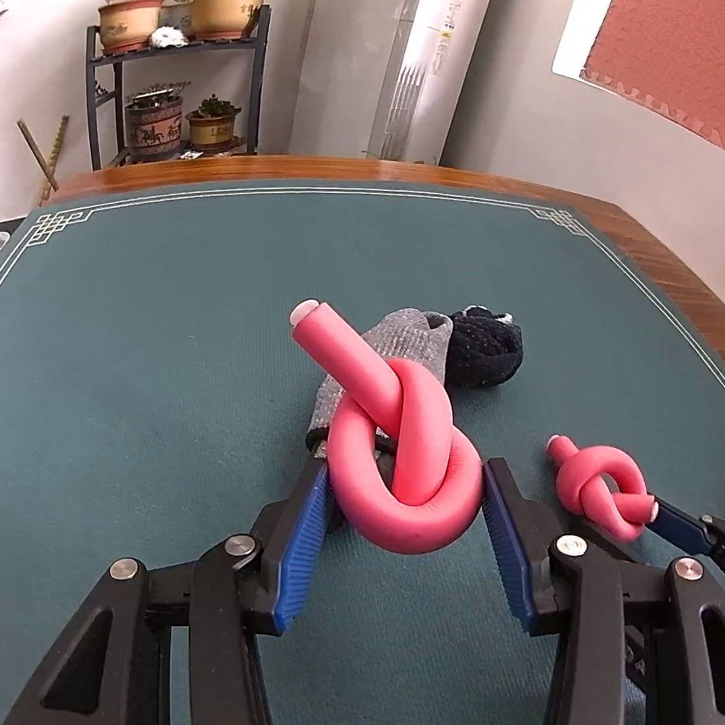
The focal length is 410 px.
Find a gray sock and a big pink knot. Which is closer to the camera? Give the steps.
Gray sock: pixel (413, 334), depth ≈ 20.3 cm
Big pink knot: pixel (431, 504), depth ≈ 10.3 cm
Comparison: 10.3 < 20.3
Closer to the camera: big pink knot
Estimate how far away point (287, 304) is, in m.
0.275
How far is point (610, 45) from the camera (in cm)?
62.9
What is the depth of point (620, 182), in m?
0.698
